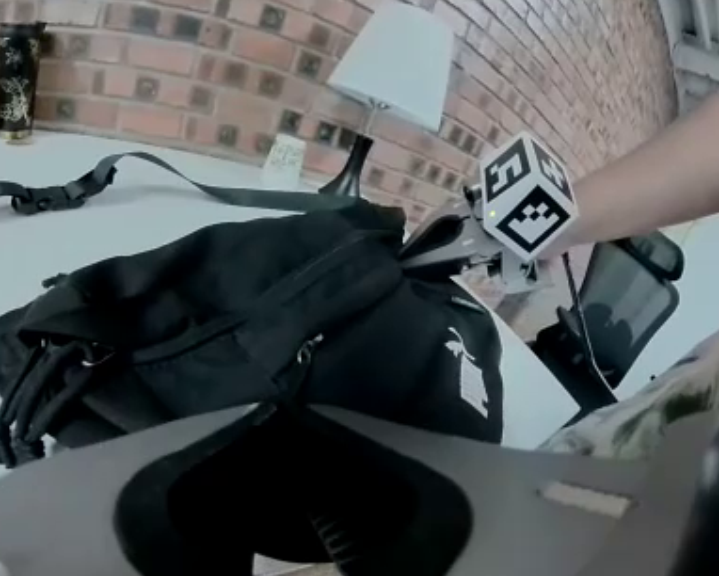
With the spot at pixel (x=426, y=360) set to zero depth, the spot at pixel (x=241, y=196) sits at 16.5 cm.
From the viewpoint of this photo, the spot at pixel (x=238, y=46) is 37.3 cm away.
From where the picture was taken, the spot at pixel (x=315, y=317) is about 14.9 cm away.
